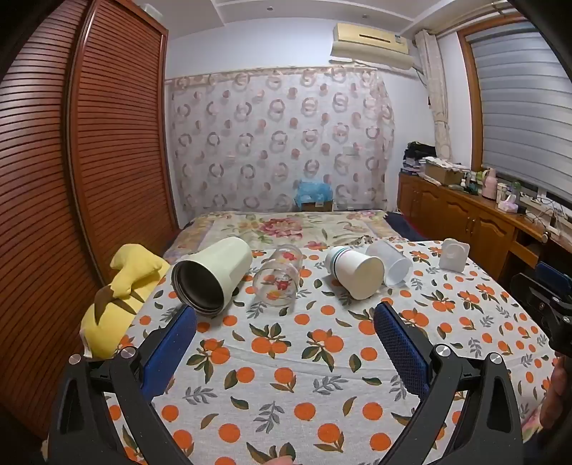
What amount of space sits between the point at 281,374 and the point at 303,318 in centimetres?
9.7

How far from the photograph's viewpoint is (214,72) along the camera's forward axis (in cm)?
164.2

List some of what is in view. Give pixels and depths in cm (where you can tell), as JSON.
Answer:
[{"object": "orange-print cloth", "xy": [286, 358], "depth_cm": 23.4}, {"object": "cream tumbler", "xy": [215, 272], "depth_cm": 27.1}, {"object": "wooden wardrobe", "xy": [89, 161]}, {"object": "white paper cup", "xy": [356, 272], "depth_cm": 29.9}, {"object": "white square box", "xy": [454, 254], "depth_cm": 35.7}, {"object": "clear plastic cup", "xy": [391, 261]}]

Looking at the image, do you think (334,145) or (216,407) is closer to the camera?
(216,407)

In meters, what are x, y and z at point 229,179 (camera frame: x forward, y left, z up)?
(2.136, 0.570, 0.651)

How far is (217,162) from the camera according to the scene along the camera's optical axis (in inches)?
80.91

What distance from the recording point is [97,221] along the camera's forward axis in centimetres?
61.0

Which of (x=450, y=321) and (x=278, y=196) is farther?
(x=278, y=196)

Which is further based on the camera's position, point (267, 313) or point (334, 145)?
point (334, 145)

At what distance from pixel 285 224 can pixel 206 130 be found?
1397 millimetres

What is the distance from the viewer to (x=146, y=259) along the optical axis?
0.547 metres

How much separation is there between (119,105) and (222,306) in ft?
3.382

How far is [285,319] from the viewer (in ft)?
0.968

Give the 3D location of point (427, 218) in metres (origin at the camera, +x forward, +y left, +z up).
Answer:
(1.710, -1.301, 0.231)

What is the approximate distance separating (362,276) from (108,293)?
1.854 ft

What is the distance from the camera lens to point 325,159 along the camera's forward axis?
209.1cm

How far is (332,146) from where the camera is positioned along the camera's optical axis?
2.031 metres

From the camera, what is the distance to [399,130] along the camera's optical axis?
1925 millimetres
